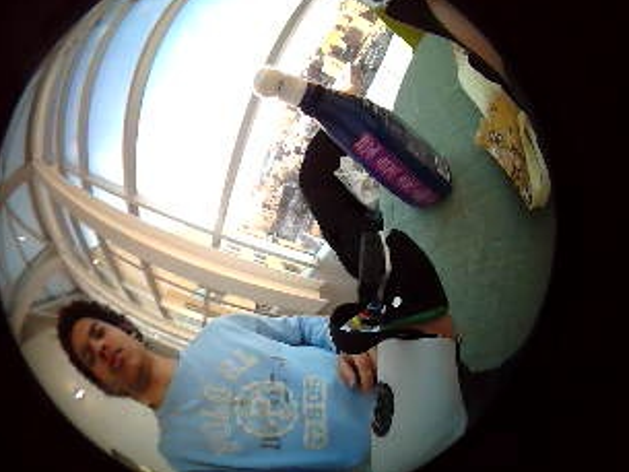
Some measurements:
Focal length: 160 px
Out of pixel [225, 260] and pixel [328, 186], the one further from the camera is pixel [225, 260].
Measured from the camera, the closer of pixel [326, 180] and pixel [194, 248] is pixel [326, 180].
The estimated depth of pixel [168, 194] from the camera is 4.2 feet.
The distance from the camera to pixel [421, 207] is 0.7 feet.
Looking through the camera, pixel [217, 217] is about 4.5 feet away.
